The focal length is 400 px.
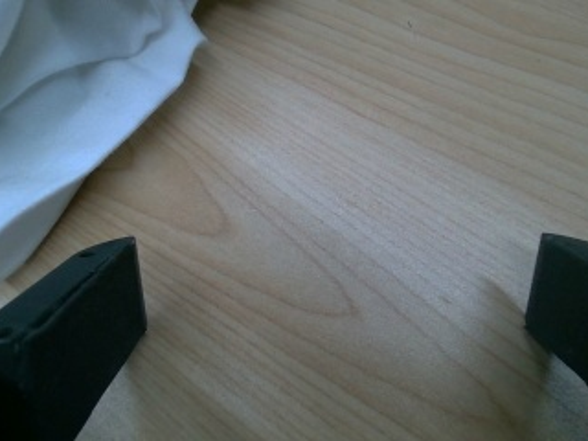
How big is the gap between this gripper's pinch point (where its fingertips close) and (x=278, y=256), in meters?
0.016

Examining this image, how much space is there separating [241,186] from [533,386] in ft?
0.288

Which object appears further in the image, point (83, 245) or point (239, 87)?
point (239, 87)

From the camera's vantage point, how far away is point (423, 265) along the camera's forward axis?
10.3cm

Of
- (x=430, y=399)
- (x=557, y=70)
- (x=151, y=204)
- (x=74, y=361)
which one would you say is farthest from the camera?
(x=557, y=70)

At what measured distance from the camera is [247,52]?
0.139 meters

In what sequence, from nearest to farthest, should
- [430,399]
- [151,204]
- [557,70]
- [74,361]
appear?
[74,361] < [430,399] < [151,204] < [557,70]

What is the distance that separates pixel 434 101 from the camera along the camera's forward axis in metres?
0.128

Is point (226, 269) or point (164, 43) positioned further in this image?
point (164, 43)

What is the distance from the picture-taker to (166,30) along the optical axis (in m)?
0.128

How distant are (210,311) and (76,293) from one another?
0.131 feet

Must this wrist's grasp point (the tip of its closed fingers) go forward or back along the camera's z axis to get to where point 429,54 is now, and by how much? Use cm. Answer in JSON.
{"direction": "forward", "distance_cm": 2.5}

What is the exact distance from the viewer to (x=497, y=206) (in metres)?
0.110

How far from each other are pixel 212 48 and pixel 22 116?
0.213 ft

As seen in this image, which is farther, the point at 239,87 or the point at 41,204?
the point at 239,87

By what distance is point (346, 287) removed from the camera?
101 millimetres

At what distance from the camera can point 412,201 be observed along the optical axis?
11.2cm

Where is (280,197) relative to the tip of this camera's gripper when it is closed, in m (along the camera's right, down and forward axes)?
(-0.014, -0.013, 0.000)

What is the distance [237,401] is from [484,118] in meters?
0.108

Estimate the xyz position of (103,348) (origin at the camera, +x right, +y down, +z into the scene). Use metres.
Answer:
(-0.033, 0.022, 0.069)

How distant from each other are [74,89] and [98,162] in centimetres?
2.8

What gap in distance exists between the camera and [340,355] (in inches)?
3.68

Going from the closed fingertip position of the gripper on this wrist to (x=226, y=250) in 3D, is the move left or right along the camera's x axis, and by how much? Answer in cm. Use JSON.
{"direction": "left", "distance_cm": 2.7}

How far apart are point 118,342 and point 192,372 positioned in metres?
0.025

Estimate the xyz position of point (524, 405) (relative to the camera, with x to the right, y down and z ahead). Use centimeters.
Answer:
(5.2, 4.1, 8.8)

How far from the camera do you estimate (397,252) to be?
105mm

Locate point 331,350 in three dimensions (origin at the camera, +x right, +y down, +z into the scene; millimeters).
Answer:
(9, 31, 94)
